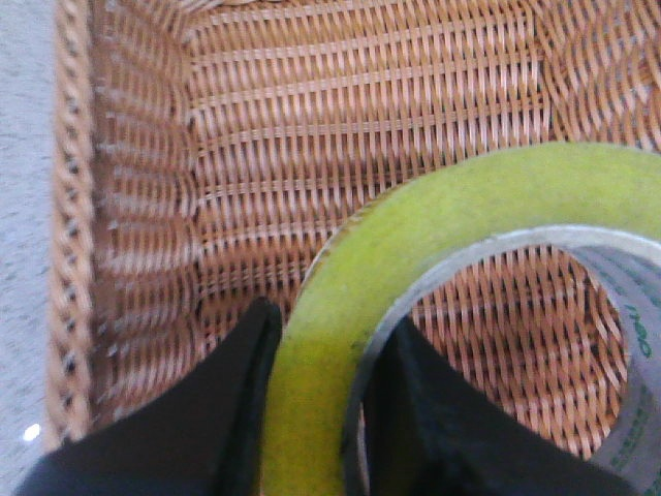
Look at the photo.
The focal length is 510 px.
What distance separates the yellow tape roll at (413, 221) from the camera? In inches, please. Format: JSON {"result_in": 3.7}
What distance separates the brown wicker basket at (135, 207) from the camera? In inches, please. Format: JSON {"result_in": 8.1}
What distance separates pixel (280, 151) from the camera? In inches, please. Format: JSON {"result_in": 9.8}
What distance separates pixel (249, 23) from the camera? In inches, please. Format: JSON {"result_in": 10.3}
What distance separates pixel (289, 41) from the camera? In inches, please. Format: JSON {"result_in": 10.2}
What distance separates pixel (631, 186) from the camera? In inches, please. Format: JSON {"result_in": 3.5}
